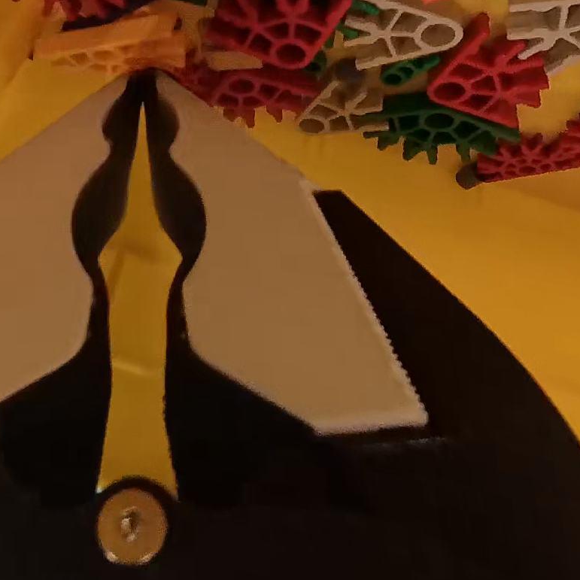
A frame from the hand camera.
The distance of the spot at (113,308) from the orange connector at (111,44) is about 6.2 cm.
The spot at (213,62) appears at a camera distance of 13.8 cm.
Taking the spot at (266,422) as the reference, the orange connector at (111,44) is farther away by 5.2 cm.
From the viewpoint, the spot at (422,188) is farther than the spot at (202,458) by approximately 4.9 cm.
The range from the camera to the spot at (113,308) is 14.3 cm.
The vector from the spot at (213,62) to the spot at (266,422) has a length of 9.6 cm.
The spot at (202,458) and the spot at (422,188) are 9.6 cm apart.
